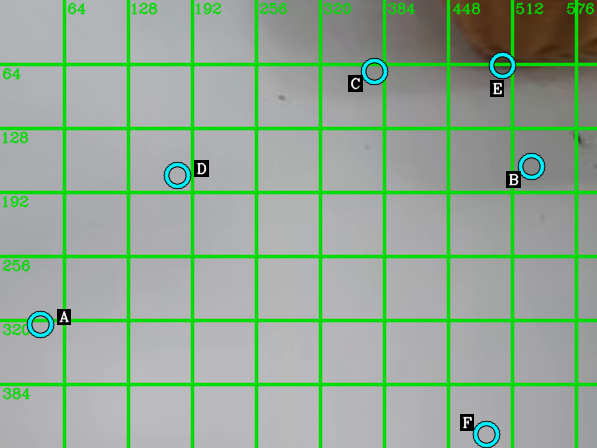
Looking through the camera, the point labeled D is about 41.4 cm away.
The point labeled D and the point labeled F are 15.0 cm apart.
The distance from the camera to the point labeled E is 44.6 cm.
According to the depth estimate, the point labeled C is 44.6 cm from the camera.
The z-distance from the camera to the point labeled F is 35.6 cm.
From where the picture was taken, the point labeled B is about 41.7 cm away.
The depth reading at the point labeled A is 37.7 cm.
